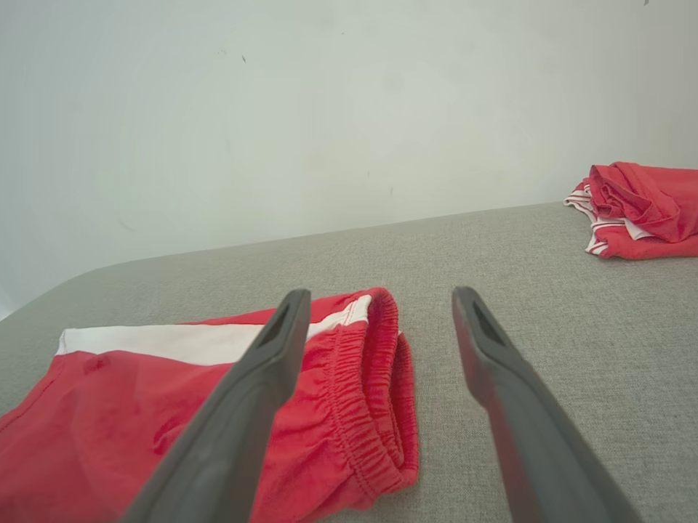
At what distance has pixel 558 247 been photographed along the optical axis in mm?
308

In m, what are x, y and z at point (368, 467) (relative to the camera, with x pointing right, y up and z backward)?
(0.008, -0.085, -0.142)

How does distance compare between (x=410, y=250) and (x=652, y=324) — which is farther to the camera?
(x=410, y=250)

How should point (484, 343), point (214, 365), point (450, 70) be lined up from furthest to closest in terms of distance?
point (450, 70), point (214, 365), point (484, 343)

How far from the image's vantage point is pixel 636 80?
0.47 meters

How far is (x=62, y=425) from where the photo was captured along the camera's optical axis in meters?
0.24

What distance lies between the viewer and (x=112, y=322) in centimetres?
37.2

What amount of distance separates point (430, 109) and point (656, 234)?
394mm

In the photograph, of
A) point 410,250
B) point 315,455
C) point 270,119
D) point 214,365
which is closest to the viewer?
point 315,455

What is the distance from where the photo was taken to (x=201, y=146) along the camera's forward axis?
27.36 inches

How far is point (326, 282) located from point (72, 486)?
0.729 feet

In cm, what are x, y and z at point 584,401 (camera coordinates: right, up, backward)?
(12.8, -7.6, -17.4)

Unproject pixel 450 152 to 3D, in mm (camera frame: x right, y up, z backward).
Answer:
(168, 180, -587)

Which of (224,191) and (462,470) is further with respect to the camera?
(224,191)

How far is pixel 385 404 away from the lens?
0.548 ft

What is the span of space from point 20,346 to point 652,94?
0.84 metres

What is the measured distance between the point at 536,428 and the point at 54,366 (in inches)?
15.65

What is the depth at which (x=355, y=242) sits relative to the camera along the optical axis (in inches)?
16.64

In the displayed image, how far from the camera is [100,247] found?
862mm

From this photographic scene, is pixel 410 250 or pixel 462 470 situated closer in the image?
pixel 462 470

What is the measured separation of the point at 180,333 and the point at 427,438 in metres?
0.22

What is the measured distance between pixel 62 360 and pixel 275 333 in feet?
1.10

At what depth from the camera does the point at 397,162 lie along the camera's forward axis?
24.25 inches
